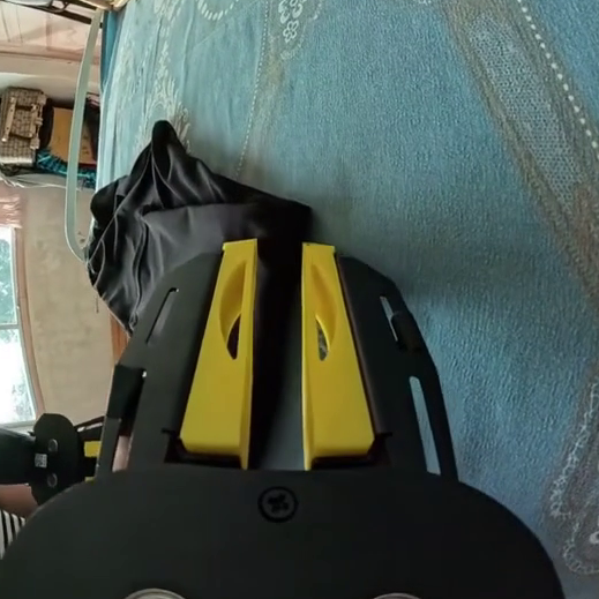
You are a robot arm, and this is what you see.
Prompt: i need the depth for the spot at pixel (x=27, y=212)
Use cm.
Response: 185 cm.

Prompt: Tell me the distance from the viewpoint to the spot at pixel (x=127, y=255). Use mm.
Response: 418 mm.

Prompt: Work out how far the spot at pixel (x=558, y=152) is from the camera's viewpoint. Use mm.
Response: 78 mm.

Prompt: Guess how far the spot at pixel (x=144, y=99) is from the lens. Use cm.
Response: 40 cm.

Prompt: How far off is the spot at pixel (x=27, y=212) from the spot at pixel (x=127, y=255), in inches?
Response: 93 in.

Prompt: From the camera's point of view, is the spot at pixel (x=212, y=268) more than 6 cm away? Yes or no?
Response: Yes.

